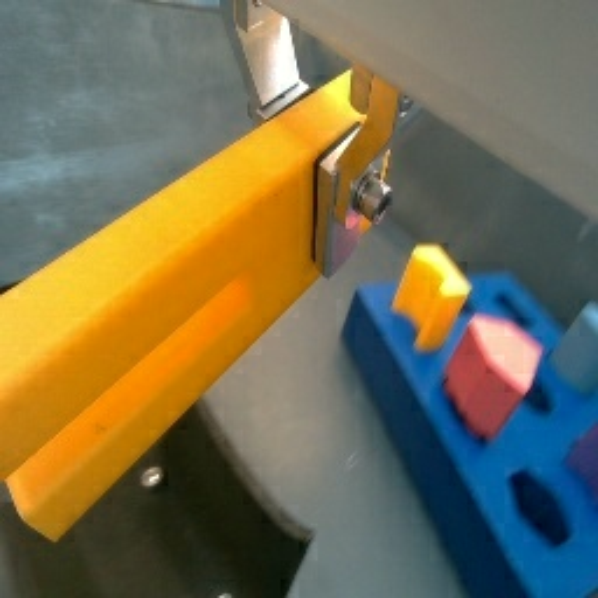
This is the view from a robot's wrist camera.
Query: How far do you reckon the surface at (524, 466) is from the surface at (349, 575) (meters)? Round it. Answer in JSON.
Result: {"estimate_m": 0.15}
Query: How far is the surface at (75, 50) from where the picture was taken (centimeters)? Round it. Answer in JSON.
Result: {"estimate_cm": 36}
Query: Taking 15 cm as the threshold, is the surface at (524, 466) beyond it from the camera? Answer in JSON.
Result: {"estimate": true}
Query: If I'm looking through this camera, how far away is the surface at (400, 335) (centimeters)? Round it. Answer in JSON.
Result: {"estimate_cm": 33}
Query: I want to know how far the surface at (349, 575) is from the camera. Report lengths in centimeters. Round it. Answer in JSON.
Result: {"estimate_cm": 24}
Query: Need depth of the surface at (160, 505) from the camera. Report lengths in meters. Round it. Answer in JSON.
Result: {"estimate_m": 0.23}
